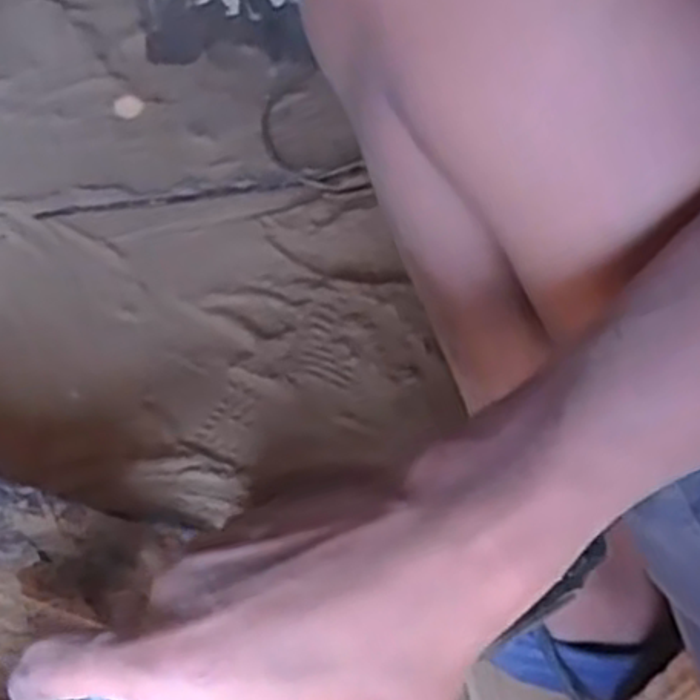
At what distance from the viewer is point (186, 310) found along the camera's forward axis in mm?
854

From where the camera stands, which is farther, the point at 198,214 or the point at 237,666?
the point at 198,214

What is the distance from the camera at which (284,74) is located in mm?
1120

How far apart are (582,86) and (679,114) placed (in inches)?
1.37

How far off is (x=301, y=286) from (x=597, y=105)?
53.0 centimetres

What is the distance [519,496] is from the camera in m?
0.29

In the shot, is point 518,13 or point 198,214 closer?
point 518,13

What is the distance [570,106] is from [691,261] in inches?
3.04

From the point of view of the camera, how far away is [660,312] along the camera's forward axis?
0.33 meters

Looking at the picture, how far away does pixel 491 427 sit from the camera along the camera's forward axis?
0.32 meters

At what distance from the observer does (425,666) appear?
291 mm

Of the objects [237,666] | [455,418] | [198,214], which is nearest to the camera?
[237,666]

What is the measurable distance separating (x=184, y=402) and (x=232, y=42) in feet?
1.60

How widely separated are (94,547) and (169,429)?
26.6 centimetres

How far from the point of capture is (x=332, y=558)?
296 millimetres

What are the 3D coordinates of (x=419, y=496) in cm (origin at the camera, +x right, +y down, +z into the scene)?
(2.0, 4.4, 30.8)

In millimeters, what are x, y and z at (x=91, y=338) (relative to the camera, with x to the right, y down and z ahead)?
(-219, -10, 825)

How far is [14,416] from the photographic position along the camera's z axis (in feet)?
2.49

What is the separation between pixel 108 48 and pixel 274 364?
1.500 ft

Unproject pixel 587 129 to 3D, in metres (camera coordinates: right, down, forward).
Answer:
(0.081, -0.077, 0.379)

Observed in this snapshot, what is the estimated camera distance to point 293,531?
30.9 cm

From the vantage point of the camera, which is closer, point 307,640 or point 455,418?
point 307,640

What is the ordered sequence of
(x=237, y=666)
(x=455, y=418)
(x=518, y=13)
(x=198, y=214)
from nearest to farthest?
(x=237, y=666) → (x=518, y=13) → (x=455, y=418) → (x=198, y=214)
